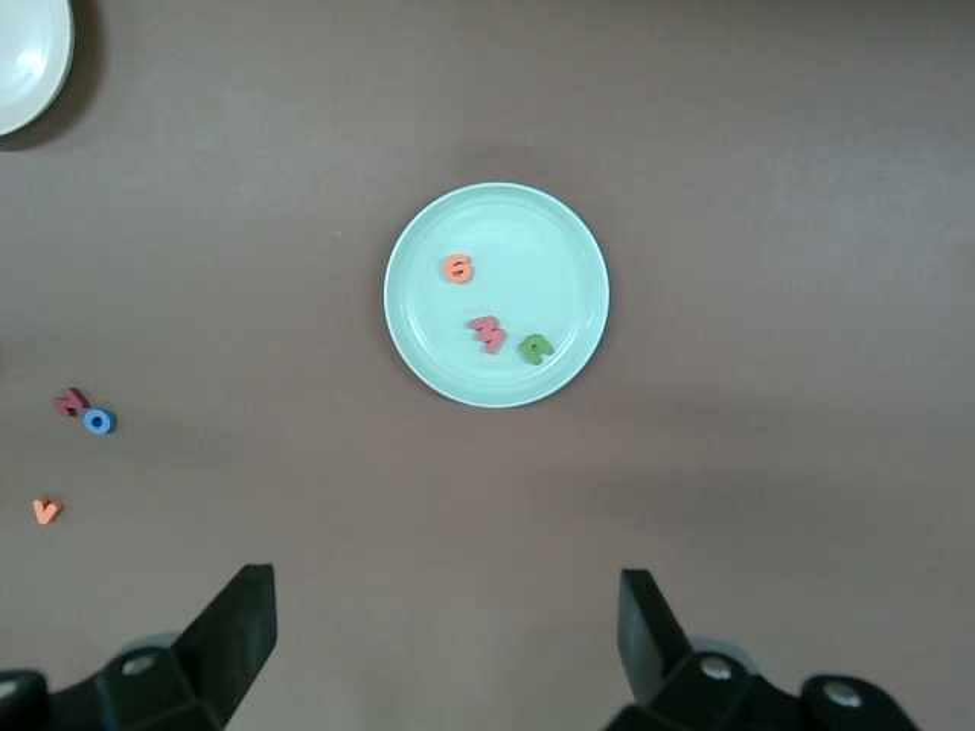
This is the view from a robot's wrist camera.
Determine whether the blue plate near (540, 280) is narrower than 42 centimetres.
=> yes
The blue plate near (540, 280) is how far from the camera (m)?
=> Somewhere near 0.54 metres.
